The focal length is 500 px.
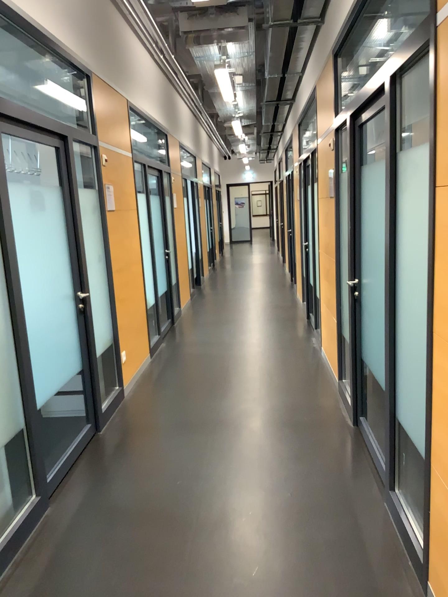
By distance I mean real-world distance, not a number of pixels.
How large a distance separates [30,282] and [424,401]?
9.92 ft

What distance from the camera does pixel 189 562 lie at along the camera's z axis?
7.33 feet

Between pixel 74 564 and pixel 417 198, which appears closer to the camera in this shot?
pixel 417 198

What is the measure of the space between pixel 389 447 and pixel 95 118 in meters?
3.23

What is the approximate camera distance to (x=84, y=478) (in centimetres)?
296

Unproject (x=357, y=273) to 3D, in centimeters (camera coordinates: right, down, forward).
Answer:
(104, -15, 386)

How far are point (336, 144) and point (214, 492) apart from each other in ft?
8.44

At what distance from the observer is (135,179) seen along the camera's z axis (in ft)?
16.2

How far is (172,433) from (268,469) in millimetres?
823

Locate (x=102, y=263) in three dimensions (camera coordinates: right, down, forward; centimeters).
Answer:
(-98, -23, 406)

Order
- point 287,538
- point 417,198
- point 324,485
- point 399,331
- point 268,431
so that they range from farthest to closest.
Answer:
1. point 268,431
2. point 324,485
3. point 287,538
4. point 399,331
5. point 417,198

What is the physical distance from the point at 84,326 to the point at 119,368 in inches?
33.7

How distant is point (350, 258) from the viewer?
3.84 metres

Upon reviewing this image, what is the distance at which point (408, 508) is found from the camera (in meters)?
2.08

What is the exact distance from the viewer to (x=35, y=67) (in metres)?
4.22

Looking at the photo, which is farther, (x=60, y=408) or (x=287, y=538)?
(x=60, y=408)

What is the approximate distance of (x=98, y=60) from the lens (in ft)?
13.3

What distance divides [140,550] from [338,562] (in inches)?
35.5

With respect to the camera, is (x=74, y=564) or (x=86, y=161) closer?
(x=74, y=564)

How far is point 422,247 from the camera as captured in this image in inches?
77.8

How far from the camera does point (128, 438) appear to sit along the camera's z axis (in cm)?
345

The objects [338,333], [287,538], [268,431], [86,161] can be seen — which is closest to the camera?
[287,538]

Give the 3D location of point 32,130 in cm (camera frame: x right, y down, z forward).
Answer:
(-107, -91, 281)
